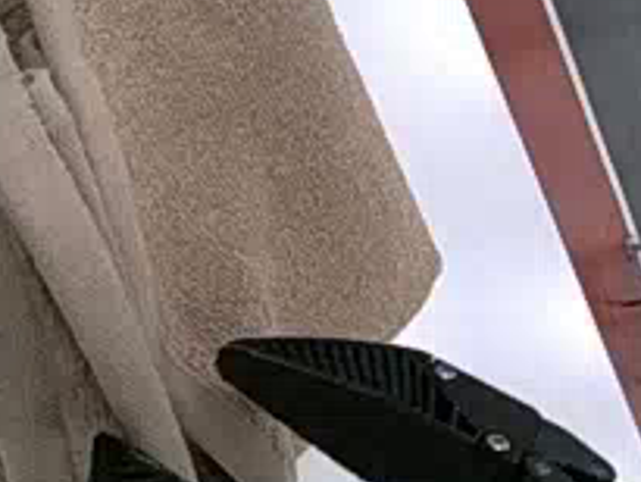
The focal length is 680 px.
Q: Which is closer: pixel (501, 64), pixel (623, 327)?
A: The nearer one is pixel (501, 64).
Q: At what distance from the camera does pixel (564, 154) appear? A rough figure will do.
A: Maybe 2.9 metres.
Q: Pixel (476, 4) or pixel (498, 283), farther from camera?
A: pixel (476, 4)
